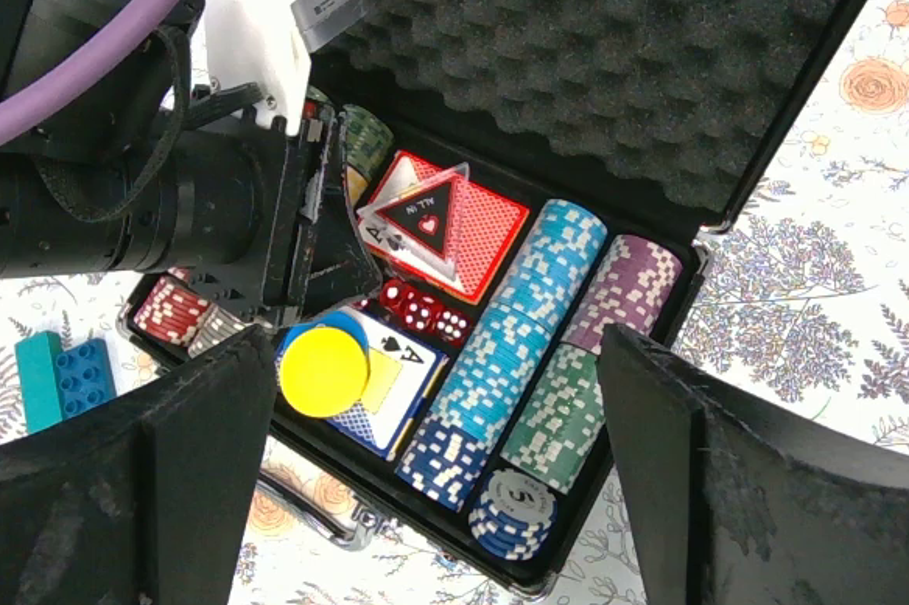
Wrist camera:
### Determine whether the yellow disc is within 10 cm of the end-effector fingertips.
no

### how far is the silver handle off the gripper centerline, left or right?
5.1 cm left

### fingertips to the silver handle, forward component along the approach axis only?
4.0 cm

